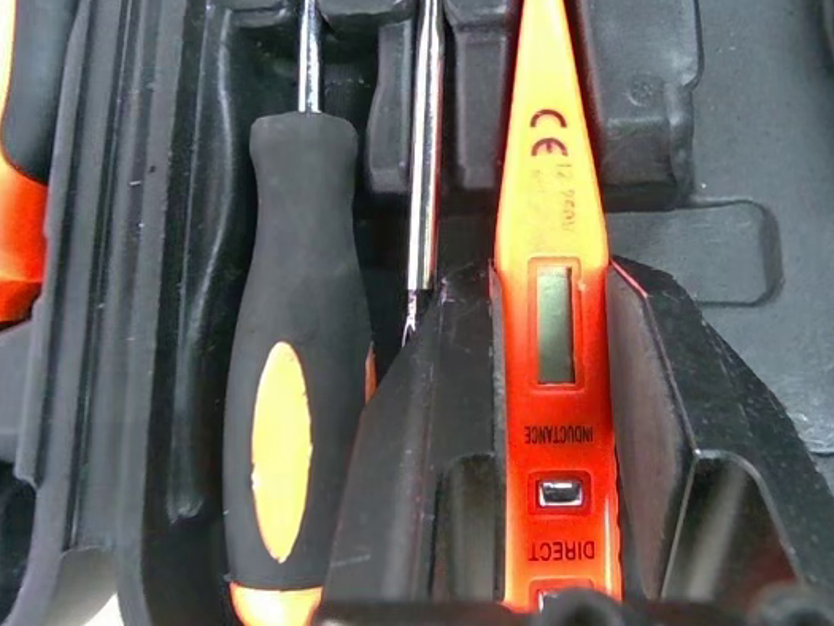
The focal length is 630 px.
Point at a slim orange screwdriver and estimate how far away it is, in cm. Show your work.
Location: (550, 235)
Opposite edges: (495, 247), (607, 244)
Apparent span = sqrt((607 - 495)^2 + (247 - 244)^2) = 112 px
True span ≈ 1.6 cm
Distance from the camera = focal length * true span / apparent span = 630 * 1.6 / 112 = 9.0 cm
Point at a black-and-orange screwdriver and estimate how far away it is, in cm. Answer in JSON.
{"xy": [302, 336], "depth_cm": 9.6}
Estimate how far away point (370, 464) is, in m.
0.062
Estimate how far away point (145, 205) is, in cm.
10.0
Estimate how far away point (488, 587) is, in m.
0.062
